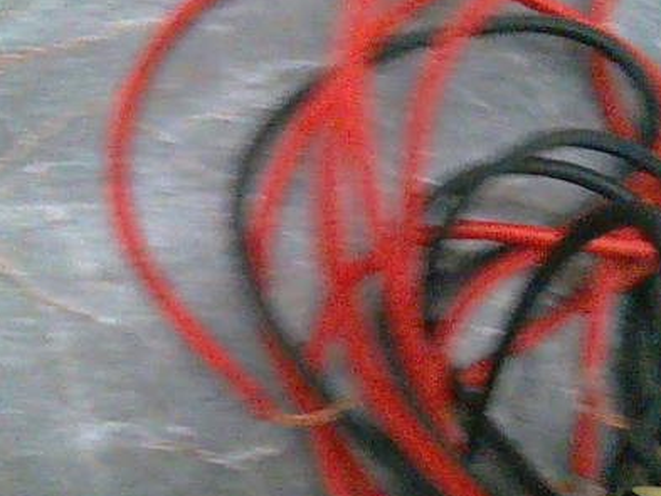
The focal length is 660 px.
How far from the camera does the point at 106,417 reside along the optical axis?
0.359ft

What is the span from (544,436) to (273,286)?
56mm

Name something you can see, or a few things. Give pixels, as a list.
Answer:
- cables (417, 296)

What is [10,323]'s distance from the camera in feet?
0.360

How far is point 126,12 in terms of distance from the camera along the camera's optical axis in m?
0.123

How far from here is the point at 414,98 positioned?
0.128 meters

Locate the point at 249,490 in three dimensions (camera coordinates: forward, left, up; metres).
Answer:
(0.111, 0.014, -0.042)

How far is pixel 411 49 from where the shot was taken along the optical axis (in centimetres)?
13.0

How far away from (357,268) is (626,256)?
0.157 ft

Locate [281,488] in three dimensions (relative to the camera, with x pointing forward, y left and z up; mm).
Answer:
(112, 8, -42)

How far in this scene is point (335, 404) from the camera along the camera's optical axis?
11.3 cm

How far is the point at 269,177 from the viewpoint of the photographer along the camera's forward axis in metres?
0.120

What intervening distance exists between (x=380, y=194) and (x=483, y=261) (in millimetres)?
22

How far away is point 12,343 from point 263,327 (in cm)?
4.3

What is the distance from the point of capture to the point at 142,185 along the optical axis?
0.387 feet
